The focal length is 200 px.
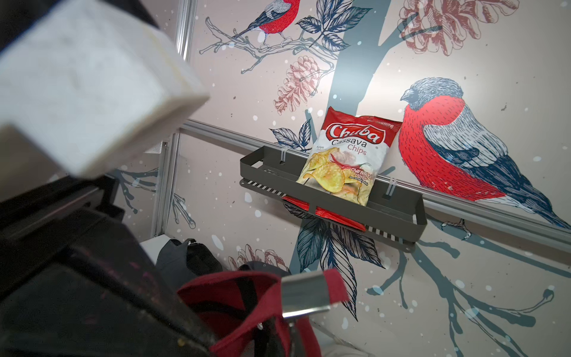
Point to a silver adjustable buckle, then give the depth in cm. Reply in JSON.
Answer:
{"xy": [306, 293], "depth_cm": 8.9}

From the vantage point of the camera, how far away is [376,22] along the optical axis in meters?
0.50

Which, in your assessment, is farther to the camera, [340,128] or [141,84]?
[340,128]

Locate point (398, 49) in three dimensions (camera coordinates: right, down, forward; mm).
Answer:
(271, -286, 485)

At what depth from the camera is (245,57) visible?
638 mm

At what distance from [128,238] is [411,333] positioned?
27.07 inches

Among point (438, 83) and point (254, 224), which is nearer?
point (438, 83)

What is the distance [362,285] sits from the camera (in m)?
0.56

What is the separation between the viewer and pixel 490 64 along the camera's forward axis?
1.380ft

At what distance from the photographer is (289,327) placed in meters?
0.08

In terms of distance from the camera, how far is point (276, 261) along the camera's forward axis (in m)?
0.66

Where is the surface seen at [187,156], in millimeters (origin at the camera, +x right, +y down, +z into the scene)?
(-378, -70, 762)

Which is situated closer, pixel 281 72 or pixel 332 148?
pixel 332 148

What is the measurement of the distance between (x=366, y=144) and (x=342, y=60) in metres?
0.24

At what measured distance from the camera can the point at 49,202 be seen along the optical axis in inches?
3.11

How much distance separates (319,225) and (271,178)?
243 millimetres

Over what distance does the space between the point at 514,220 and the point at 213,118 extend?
31.69 inches

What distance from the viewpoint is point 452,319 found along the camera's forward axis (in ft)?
1.60
